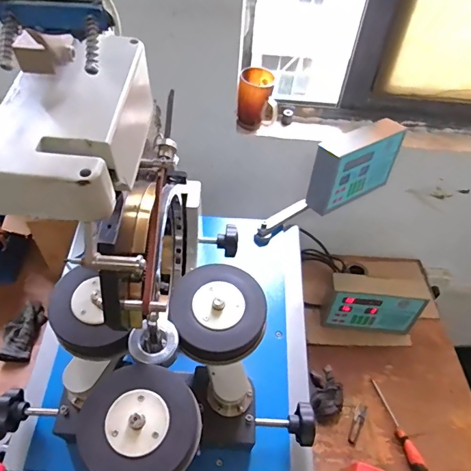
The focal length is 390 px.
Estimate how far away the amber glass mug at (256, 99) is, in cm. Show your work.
Edge pixels: (255, 67), (255, 130)
True size: about 14.8 cm
Size in pixels = 130 - 67 = 63 px
Distance from the camera = focal length * true size / size in pixels = 390 * 14.8 / 63 = 91.6 cm
